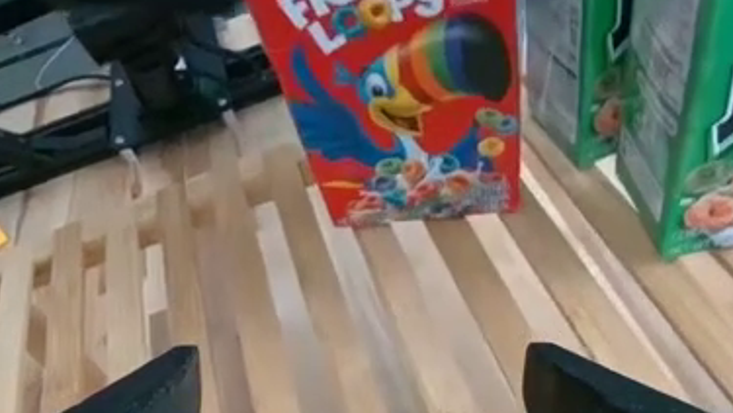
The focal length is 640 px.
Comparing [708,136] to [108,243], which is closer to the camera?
[708,136]

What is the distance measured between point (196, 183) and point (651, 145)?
0.644 feet

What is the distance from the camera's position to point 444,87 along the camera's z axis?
209 millimetres

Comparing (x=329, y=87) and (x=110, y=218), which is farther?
(x=110, y=218)

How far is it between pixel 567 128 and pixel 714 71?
85 mm

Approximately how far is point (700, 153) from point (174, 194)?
0.22 meters

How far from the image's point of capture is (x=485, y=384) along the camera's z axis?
202 millimetres

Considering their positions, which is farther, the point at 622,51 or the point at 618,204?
the point at 618,204

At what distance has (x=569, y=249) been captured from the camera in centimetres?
23.1

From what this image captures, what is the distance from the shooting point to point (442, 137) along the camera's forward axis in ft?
0.73

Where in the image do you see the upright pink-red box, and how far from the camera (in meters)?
[386, 69], 0.204 meters

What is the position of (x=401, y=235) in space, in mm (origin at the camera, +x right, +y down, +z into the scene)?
(13, 12, 252)

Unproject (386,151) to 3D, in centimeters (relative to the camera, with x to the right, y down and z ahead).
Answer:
(0.6, -1.9, 22.9)

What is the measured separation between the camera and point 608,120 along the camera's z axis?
9.42 inches

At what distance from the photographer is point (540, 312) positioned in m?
0.22

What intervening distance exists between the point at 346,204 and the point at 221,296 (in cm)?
6.2

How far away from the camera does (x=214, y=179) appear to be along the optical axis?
0.30 m

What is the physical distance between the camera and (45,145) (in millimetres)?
624
